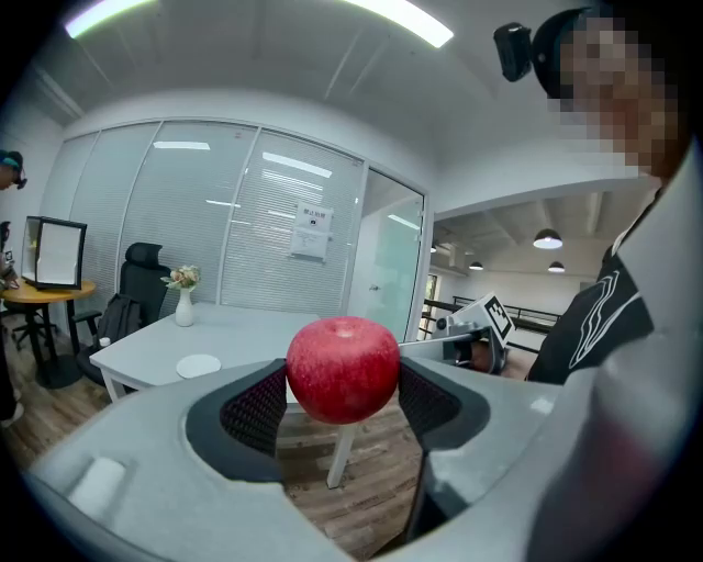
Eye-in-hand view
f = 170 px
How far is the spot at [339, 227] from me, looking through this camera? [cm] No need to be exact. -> roughly 154 centimetres
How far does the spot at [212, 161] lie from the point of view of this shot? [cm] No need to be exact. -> roughly 102 centimetres
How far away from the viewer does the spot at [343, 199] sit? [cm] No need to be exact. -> roughly 154 centimetres
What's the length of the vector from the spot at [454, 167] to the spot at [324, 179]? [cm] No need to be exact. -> roughly 183 centimetres
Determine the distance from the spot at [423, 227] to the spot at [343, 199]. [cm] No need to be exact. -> roughly 113 centimetres
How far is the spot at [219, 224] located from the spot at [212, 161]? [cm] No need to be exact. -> roughly 61 centimetres
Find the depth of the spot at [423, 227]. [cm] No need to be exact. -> roughly 200 centimetres
